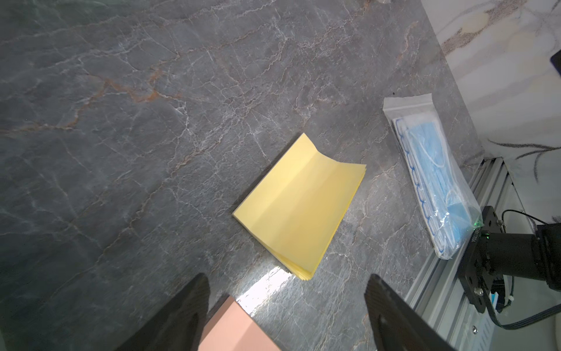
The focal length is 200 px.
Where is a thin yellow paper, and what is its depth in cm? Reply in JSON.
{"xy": [293, 210], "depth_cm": 17.1}
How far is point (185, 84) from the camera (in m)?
0.154
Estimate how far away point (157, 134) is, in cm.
13.8
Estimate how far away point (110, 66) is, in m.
0.132
